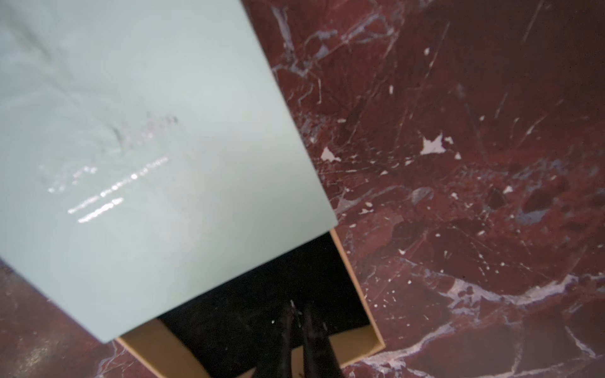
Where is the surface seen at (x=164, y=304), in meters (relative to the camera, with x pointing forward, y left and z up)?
(0.072, 0.044, -0.036)

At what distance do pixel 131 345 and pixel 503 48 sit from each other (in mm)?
185

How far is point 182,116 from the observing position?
2.12 inches

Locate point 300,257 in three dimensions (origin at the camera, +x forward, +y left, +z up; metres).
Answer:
(0.088, -0.002, -0.026)

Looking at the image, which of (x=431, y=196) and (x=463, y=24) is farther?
(x=431, y=196)

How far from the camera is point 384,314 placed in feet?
0.44

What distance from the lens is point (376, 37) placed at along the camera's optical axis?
0.08 metres

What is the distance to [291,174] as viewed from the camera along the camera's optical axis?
61 mm

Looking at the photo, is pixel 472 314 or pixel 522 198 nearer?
pixel 522 198

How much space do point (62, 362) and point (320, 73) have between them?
0.668ft

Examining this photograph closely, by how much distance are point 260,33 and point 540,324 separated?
246mm

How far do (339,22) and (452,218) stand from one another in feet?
0.35

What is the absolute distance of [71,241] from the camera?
6.2 cm

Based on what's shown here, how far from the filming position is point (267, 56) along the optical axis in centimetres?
8.2

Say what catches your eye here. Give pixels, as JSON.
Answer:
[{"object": "earrings", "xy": [273, 322]}]

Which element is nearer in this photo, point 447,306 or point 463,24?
point 463,24

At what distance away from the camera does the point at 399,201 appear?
0.354 ft

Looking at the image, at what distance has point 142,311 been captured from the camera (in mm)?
72
